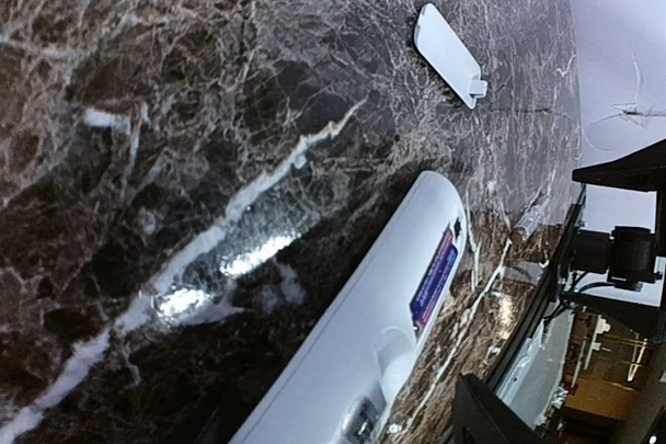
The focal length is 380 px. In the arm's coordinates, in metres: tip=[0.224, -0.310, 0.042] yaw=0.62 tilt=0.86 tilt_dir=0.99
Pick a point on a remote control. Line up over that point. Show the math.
Remote control: pixel (362, 339)
Where the gripper would land: (350, 397)
Error right in the image ≈ 0.007 m
Error up in the image ≈ 0.015 m
Image right, in the arm's axes = (cos(yaw), sin(yaw)) = (cos(0.62), sin(0.62)) = (0.814, 0.581)
Image up, in the arm's axes = (-sin(yaw), cos(yaw)) = (-0.581, 0.814)
Move = error right × image right + error up × image up = 0.007 × (0.814, 0.581) + 0.015 × (-0.581, 0.814) = (-0.003, 0.016) m
Goal = tip + move = (0.224, -0.310) + (-0.003, 0.016) = (0.221, -0.294) m
Distance to move = √((-0.003)² + 0.016²) = 0.016 m
Already lined up (within 0.02 m)? 0.016 < 0.02, so yes
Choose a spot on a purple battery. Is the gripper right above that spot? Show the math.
Purple battery: pixel (434, 284)
Where the gripper would land: (350, 397)
Error right in the image ≈ 0.046 m
Error up in the image ≈ 0.018 m
Image right, in the arm's axes = (cos(yaw), sin(yaw)) = (cos(0.62), sin(0.62)) = (0.814, 0.581)
Image up, in the arm's axes = (-sin(yaw), cos(yaw)) = (-0.581, 0.814)
Move = error right × image right + error up × image up = 0.046 × (0.814, 0.581) + 0.018 × (-0.581, 0.814) = (0.027, 0.041) m
Goal = tip + move = (0.224, -0.310) + (0.027, 0.041) = (0.251, -0.269) m
Distance to move = √(0.027² + 0.041²) = 0.049 m
Lined up (within 0.02 m)? 0.049 ≥ 0.02, so no
